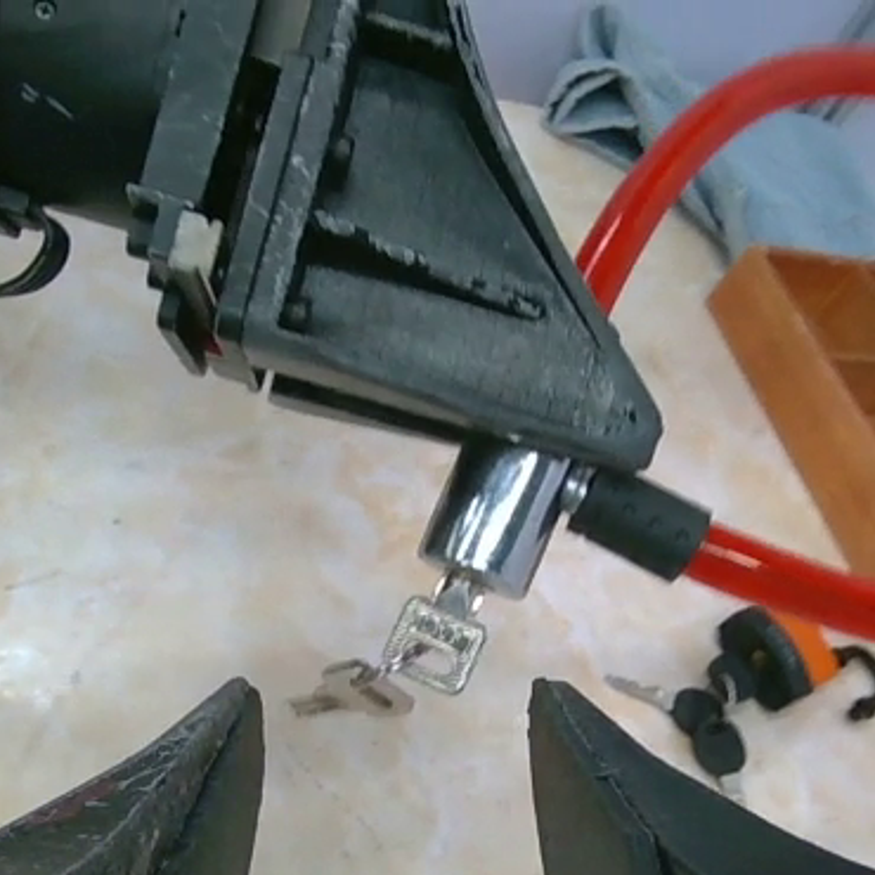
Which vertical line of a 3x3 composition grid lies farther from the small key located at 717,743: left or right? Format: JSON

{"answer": "left"}

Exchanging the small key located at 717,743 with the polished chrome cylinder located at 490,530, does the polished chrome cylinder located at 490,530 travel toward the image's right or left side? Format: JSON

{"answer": "right"}

